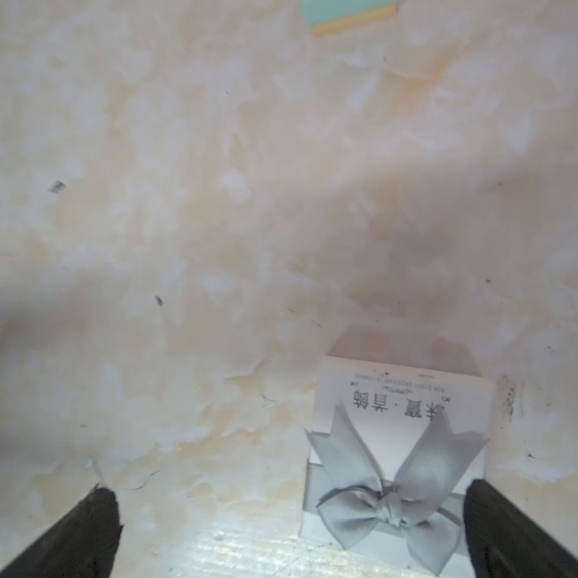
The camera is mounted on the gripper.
Quick one: in the image, is the box at [390, 398] down or up from the grey bow at [362, 503]? Answer: Up.
is the gripper left of the box at [390, 398]? Answer: Yep.
To withdraw sideways from the grey bow at [362, 503], should the gripper move to the left or to the right? Answer: Left.
